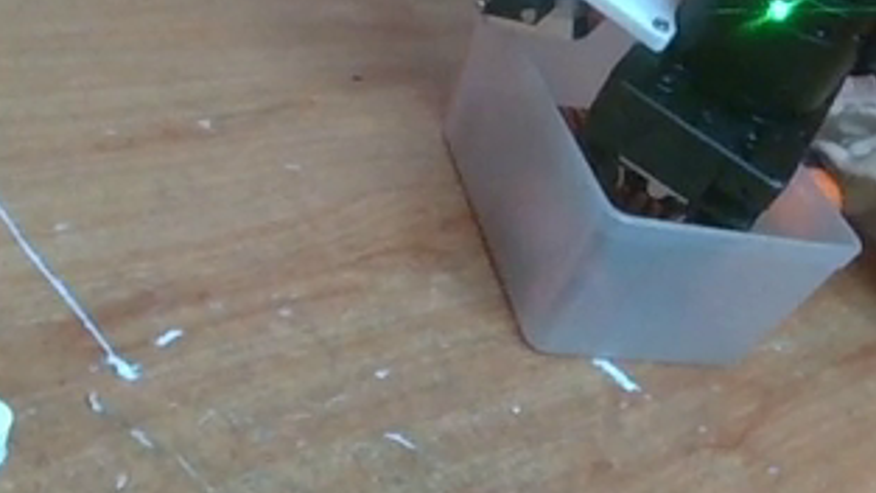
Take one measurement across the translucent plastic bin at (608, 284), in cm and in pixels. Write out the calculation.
Real size ≈ 15.2 cm
Opposite edges: (454, 100), (766, 332)
Size in pixels = √((766 − 454)² + (332 − 100)²) = 389 px
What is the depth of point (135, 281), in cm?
34.1
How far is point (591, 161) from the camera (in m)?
0.38
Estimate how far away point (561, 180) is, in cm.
36.1
